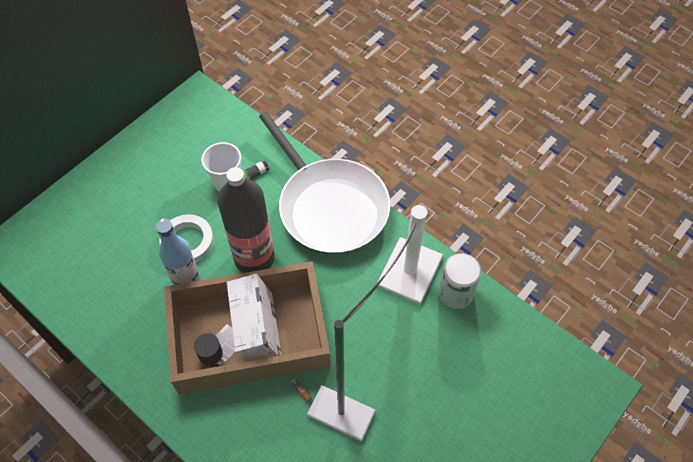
How far apart, point to point, are the can at 459,281 and the cup at 220,162 (feet)? Reply in plain English. -> Measured in 3D, the distance from the can at 459,281 to the cup at 220,162 is 2 ft.
Of the can at 459,281 and the cup, which is a longer way from the camera? Reply in plain English. -> From the camera's viewpoint, the farther of the can at 459,281 and the cup is the cup.
Planning a pinch grasp: is the can at 459,281 narrower than the 0.1 ft finger gap? -> No.
How far off is the cylinder at 208,349 from whoever took this picture (feet)? Reply in plain English. -> The distance from the camera to the cylinder at 208,349 comes out to 5 ft.
